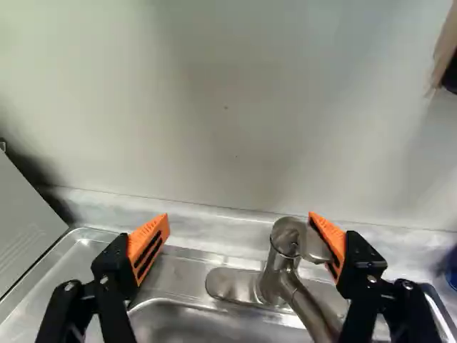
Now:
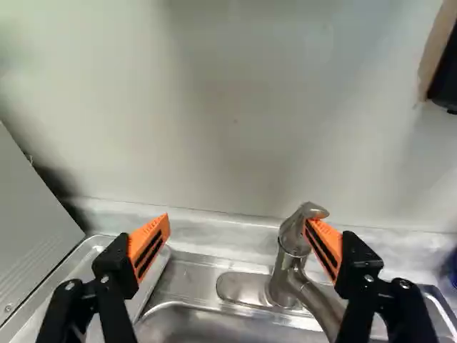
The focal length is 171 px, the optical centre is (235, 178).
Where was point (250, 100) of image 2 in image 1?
[243, 82]
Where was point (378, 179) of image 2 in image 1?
[380, 175]
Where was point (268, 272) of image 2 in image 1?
[260, 268]
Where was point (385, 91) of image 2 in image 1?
[397, 76]
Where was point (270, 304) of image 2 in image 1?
[261, 302]
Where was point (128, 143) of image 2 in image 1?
[109, 130]
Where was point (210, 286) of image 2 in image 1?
[199, 283]
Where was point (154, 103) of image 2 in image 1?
[134, 83]
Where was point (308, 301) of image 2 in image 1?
[299, 307]
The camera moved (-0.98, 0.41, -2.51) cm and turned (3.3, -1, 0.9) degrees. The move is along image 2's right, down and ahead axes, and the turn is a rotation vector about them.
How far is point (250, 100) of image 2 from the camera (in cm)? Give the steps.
In image 1: (243, 82)
Lens distortion: small
Corrected for the turn = (243, 82) rotated by (-3.3, 1, -0.9) degrees = (244, 94)
Shift in x = 244 - 250 = -6 px, too small to triangulate
Depth by eye: about 24.6 cm
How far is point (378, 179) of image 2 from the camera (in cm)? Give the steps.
In image 1: (380, 175)
Lens distortion: small
Corrected for the turn = (380, 175) rotated by (-3.3, 1, -0.9) degrees = (385, 183)
Shift in x = 385 - 378 = 7 px, too small to triangulate
Depth by eye: about 28.4 cm
